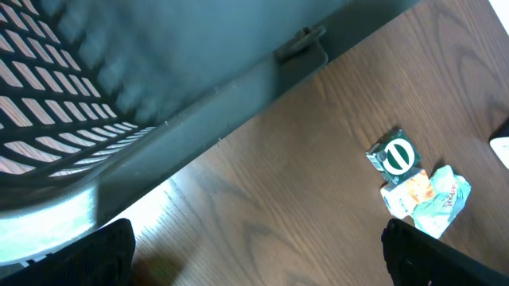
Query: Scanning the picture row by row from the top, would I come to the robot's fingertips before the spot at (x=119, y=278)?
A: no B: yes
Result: B
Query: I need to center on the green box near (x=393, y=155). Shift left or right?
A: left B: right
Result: B
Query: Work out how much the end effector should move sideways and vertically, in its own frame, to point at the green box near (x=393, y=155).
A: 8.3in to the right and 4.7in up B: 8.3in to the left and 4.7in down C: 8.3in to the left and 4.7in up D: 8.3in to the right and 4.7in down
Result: D
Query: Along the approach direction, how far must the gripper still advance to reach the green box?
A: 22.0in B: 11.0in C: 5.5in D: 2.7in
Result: B
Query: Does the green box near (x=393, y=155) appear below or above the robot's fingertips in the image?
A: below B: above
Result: B
